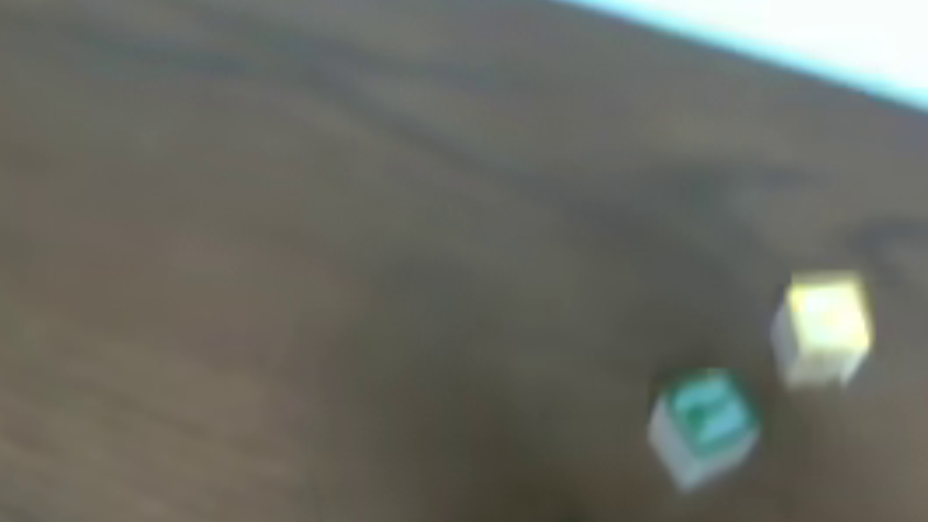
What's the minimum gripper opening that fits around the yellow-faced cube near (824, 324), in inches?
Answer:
1.5
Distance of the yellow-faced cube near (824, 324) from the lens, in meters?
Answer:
0.469
